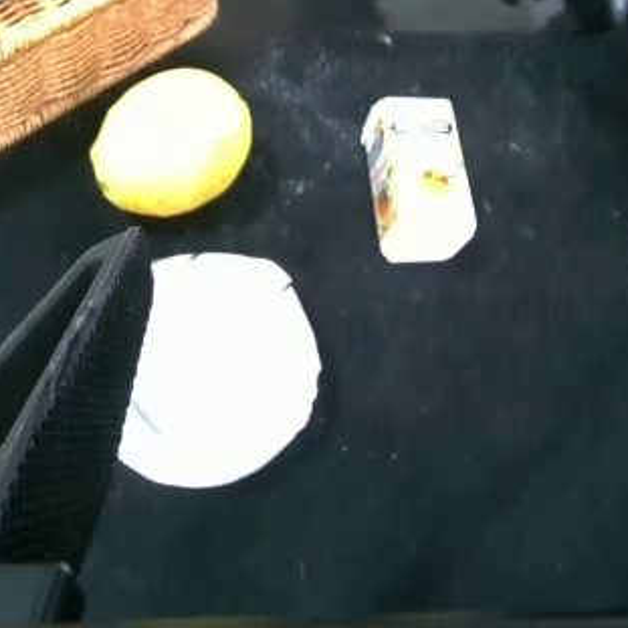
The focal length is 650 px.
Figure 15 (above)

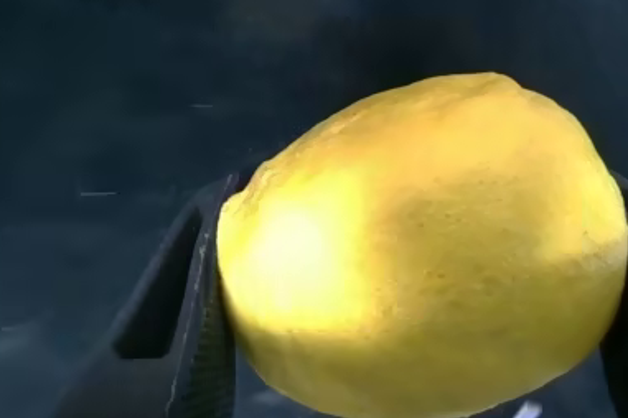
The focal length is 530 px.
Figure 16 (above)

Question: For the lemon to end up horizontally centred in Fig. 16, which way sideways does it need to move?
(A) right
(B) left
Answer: B

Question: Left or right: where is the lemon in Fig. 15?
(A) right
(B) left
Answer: B

